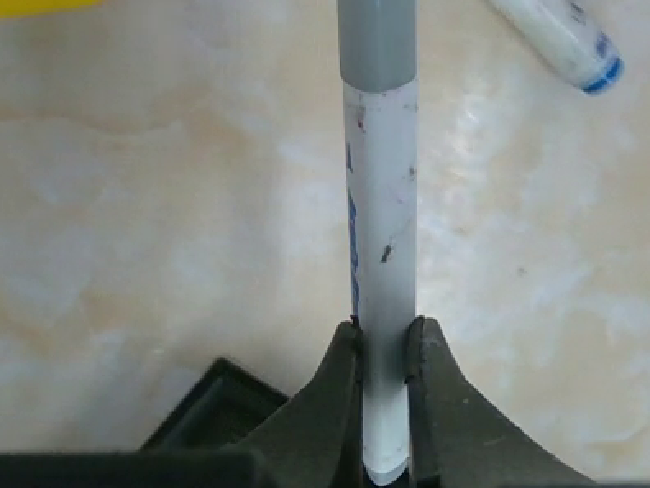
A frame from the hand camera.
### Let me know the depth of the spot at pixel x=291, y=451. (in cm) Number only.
8.3

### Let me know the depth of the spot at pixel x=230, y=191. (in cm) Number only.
19.1

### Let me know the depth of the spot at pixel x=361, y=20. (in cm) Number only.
11.0

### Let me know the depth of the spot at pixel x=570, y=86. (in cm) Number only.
19.7

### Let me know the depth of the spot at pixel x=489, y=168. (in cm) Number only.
20.2

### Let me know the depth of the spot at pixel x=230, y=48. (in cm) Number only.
17.8

